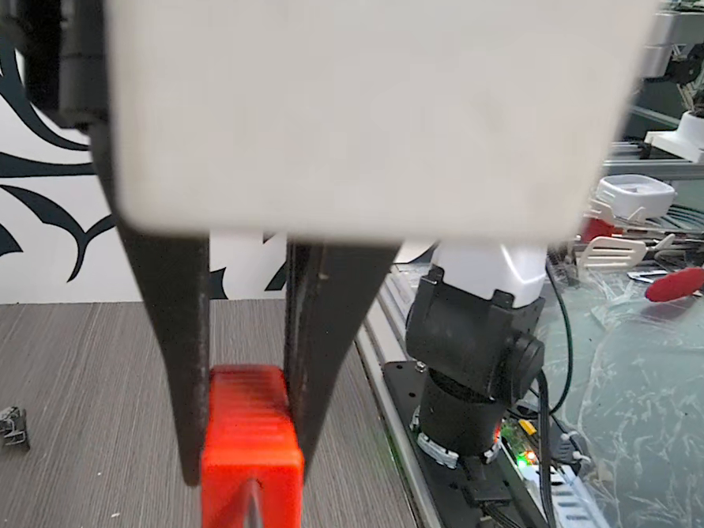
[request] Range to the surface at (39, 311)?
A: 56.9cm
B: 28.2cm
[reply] A: 56.9cm
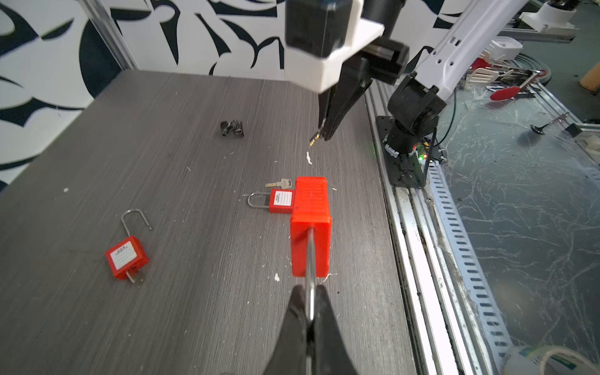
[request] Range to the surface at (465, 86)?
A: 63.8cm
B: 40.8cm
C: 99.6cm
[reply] A: 63.8cm
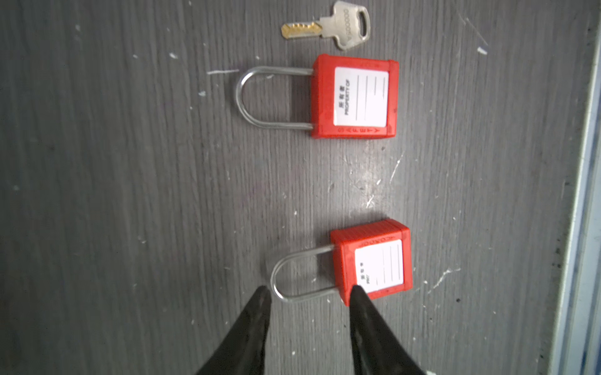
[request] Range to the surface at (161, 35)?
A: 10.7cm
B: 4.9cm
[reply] A: 10.7cm
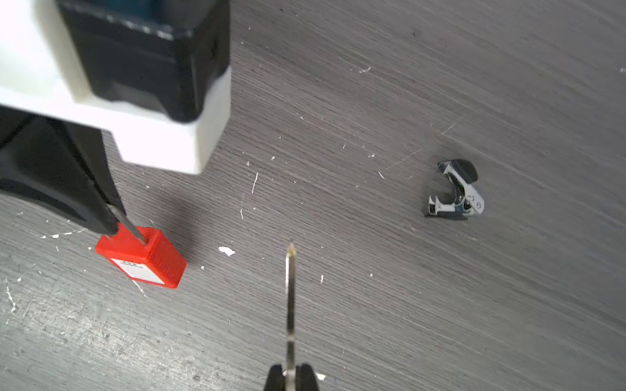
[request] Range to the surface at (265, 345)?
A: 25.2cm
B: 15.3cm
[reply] A: 25.2cm
